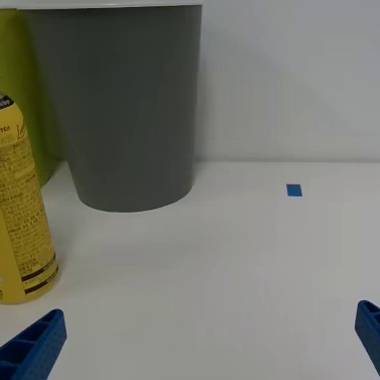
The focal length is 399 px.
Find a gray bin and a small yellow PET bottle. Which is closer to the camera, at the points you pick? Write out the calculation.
Gray bin: at (122, 106), depth: about 42.0 cm
Small yellow PET bottle: at (7, 211), depth: about 30.0 cm
Comparison: 30.0 < 42.0
Closer: small yellow PET bottle
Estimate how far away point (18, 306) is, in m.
0.335
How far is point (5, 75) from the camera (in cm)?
46.0
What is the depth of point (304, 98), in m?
0.591
